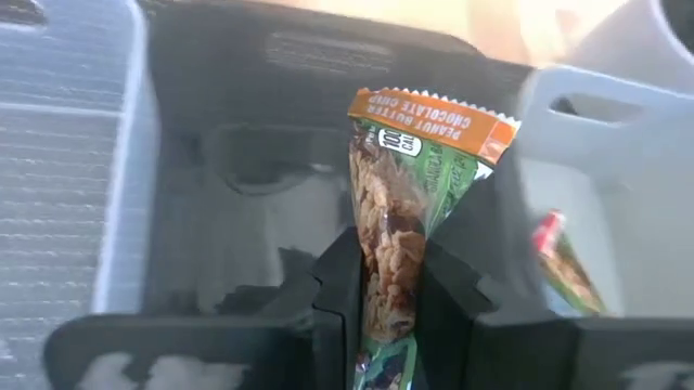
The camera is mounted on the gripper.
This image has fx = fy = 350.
Operator: Which sits in front relative to the camera, the granola bar @ <403, 185> or the spot at pixel <38, 218>? Return JSON.
Robot: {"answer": "granola bar @ <403, 185>"}
Operator: Please determine how far apart the spot at pixel <38, 218> and the granola bar @ <403, 185> are. In cm, please. Return JSON.
Robot: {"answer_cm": 16.4}
Operator: Is the spot at pixel <46, 30> nearer the camera than the spot at pixel <324, 289>, or is it the reverse? Return JSON.
Robot: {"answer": "spot at pixel <324, 289>"}
Operator: What depth would a depth sensor at the camera report for the spot at pixel <233, 155> in cm? Return JSON.
Robot: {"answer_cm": 18.3}
